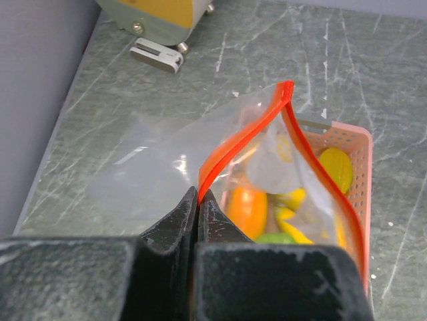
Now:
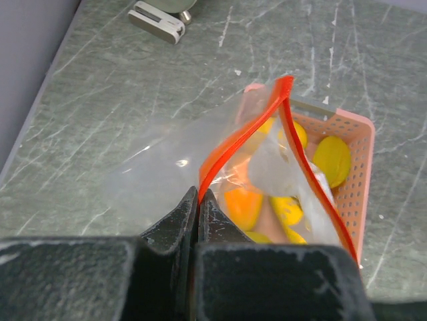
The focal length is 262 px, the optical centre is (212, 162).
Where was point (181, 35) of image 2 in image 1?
[179, 65]
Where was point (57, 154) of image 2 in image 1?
[72, 185]
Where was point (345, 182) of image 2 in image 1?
[348, 192]
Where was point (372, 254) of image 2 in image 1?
[384, 263]
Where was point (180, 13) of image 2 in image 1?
[177, 44]
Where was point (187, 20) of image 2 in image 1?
[185, 50]
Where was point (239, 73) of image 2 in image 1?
[237, 94]
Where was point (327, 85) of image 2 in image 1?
[324, 98]
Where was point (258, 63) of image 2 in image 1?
[255, 84]
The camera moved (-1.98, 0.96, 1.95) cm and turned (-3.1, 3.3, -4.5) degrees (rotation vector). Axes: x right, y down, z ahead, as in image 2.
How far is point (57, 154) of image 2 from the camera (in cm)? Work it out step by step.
Same point in image 1: (72, 185)
Lens distortion: small
Corrected for the turn = (72, 185) rotated by (3.1, -3.3, 4.5) degrees = (51, 159)
Disparity in x = 51 - 57 = -6 px, too small to triangulate
Depth ≈ 42.3 cm
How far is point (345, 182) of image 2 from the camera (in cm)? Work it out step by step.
Same point in image 1: (348, 192)
Lens distortion: small
Corrected for the turn = (348, 192) rotated by (3.1, -3.3, 4.5) degrees = (327, 187)
Disparity in x = 327 - 345 = -18 px
Pixels from centre = 327 - 212 = 115 px
Depth = (focal length · move right - pixels from centre · move ahead) / disparity = (262 · (-1.98) - 115 · 1.95) / (-18) = (-518.76 - 224.25) / (-18) = -743.01 / (-18) = 41.3 cm
